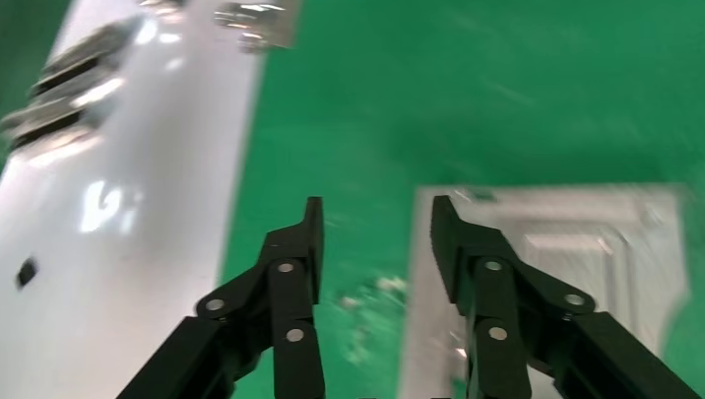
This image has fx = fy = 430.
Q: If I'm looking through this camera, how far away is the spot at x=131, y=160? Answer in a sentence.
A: Along the camera's viewing axis, the spot at x=131, y=160 is 44.4 cm out.
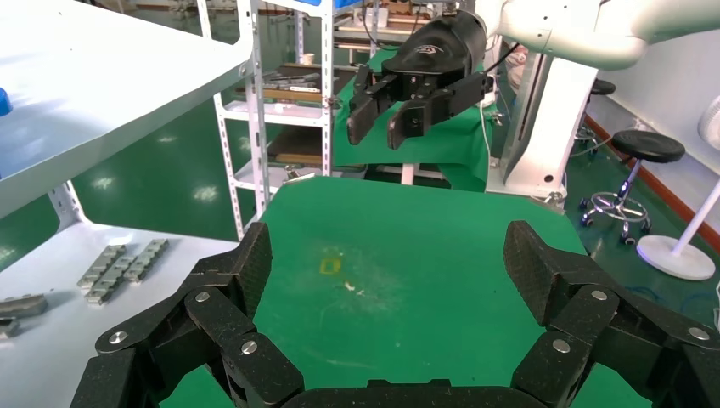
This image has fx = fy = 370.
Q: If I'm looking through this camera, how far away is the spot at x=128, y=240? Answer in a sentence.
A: Along the camera's viewing axis, the spot at x=128, y=240 is 73.7 cm out.
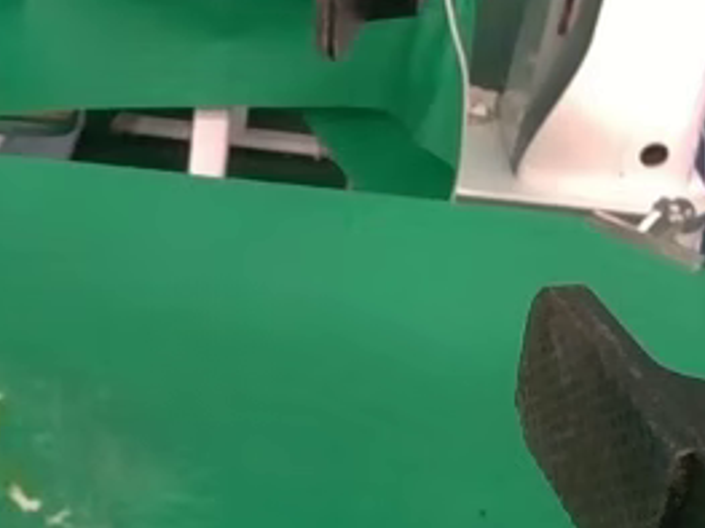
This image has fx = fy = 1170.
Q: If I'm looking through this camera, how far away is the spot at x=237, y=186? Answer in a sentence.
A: Along the camera's viewing axis, the spot at x=237, y=186 is 78.5 cm out.
